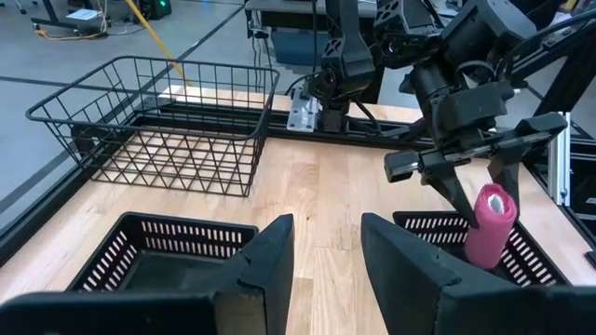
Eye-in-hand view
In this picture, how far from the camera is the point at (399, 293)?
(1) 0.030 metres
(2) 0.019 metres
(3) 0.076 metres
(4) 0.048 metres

3

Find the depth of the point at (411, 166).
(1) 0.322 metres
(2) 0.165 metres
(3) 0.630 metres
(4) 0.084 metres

1

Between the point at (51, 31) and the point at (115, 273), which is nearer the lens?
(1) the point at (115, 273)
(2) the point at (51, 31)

1

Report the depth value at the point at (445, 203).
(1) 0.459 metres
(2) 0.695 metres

1

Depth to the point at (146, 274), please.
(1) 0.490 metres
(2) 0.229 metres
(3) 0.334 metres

3

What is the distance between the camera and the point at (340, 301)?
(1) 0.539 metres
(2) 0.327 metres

2

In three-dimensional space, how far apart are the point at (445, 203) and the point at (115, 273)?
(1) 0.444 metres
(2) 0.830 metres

1

